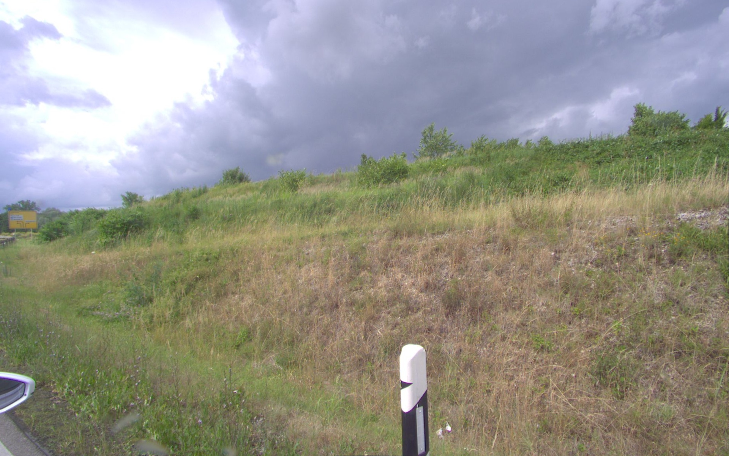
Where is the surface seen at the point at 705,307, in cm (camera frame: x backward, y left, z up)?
(-425, -388, -80)

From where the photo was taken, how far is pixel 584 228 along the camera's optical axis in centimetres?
624

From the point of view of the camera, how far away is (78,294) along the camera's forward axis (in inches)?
399

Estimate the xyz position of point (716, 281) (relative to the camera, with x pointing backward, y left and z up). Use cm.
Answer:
(-453, -427, -54)

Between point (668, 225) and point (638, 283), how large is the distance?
1.30 m

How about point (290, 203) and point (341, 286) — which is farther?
point (290, 203)

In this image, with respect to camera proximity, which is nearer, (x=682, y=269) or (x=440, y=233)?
(x=682, y=269)

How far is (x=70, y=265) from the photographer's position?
13.8m

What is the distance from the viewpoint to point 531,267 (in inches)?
226

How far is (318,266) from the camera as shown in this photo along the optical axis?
8022 mm

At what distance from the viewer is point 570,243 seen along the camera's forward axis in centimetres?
591

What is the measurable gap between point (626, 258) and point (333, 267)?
16.2 ft

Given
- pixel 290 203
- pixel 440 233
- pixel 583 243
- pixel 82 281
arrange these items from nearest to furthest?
pixel 583 243 → pixel 440 233 → pixel 82 281 → pixel 290 203

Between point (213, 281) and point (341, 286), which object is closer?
point (341, 286)

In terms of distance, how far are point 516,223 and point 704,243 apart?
2848 mm

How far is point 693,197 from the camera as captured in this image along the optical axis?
6566 mm

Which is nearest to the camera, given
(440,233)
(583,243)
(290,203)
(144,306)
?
(583,243)

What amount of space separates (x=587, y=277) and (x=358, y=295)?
3.59 m

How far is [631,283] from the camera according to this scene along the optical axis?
4.90 m

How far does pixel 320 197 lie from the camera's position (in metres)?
19.4

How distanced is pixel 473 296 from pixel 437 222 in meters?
3.60

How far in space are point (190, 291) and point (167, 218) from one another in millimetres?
16246

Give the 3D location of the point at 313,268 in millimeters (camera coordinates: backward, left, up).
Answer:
(-7810, 1085, -685)
